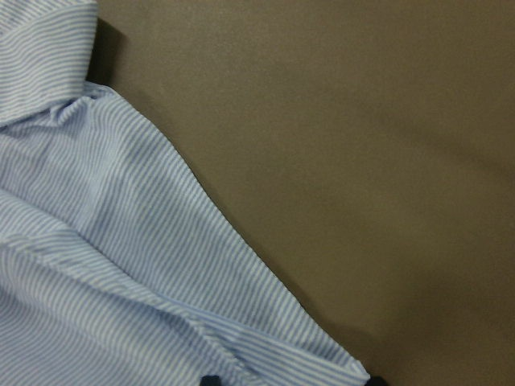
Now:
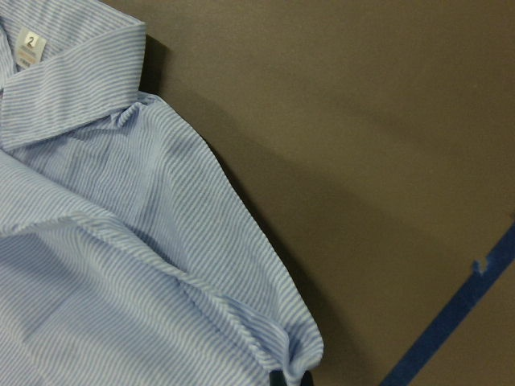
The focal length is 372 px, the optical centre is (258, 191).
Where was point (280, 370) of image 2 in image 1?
out of view
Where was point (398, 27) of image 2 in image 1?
[469, 40]
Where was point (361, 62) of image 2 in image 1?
[420, 80]
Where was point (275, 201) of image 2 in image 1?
[300, 248]
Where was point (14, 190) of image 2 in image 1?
out of view
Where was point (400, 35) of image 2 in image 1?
[471, 50]
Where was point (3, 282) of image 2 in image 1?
out of view
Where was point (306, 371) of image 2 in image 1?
out of view
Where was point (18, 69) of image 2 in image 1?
out of view
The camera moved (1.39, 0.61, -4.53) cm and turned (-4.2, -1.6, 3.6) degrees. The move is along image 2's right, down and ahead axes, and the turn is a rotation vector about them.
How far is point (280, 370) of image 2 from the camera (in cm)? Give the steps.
Match in image 1: out of view, so can't triangulate
Depth ≈ 16.3 cm
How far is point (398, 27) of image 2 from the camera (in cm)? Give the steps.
Match in image 1: (469, 40)
Lens distortion: small
Corrected for the turn = (469, 40) rotated by (4.2, 1.6, -3.6) degrees = (479, -10)
Shift in x = 479 - 398 = 81 px
Pixels from centre = 479 - 258 = 221 px
Depth = (focal length * move right - pixels from centre * move ahead) / shift = (372 * 1.39 - 221 * (-4.53)) / 81 = (517.08 - (-1001.13)) / 81 = 1518.21 / 81 = 18.7 cm
